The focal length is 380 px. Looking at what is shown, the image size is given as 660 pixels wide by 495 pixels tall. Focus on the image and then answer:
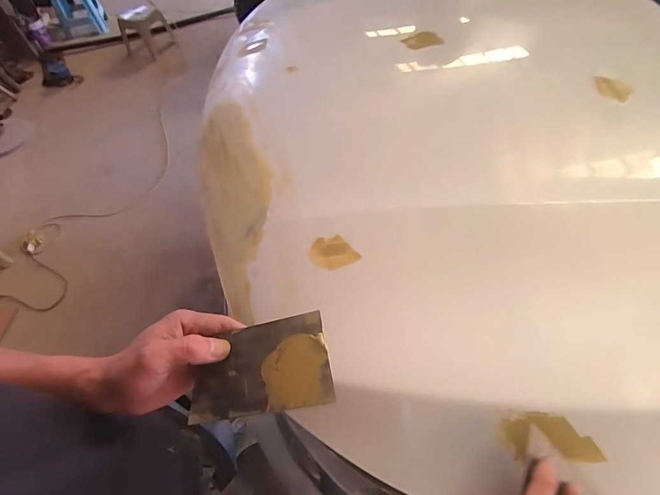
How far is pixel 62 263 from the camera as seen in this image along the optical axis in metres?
2.15

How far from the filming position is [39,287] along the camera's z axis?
209.8 centimetres

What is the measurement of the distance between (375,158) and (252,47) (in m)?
0.40

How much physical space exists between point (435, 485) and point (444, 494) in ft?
0.04

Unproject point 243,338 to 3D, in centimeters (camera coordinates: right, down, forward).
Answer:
(-7.8, 8.2, 34.5)

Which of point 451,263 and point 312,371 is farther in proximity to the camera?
point 451,263

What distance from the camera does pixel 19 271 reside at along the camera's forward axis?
212.5cm

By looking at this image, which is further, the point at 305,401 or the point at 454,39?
the point at 454,39

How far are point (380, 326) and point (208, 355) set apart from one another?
0.29m

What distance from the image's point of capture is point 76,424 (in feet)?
1.07

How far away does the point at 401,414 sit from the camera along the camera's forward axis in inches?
17.08

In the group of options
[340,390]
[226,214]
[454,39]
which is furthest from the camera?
[454,39]

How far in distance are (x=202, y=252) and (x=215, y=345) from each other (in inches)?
76.59

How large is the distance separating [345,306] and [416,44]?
56.4cm

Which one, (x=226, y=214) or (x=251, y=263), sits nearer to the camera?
(x=251, y=263)

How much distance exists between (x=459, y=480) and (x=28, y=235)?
8.504 feet

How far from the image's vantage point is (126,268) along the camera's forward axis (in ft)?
7.11

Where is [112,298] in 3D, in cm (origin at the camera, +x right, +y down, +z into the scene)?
(-121.2, 28.3, 212.9)

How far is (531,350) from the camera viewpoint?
1.612ft

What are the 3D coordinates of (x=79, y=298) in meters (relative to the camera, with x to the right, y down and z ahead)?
(-1.389, 0.285, 2.117)

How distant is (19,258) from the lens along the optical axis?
2.15 metres

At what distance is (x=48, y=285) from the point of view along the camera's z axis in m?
2.11

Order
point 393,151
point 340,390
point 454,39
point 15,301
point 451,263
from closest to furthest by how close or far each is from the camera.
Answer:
1. point 340,390
2. point 451,263
3. point 393,151
4. point 454,39
5. point 15,301
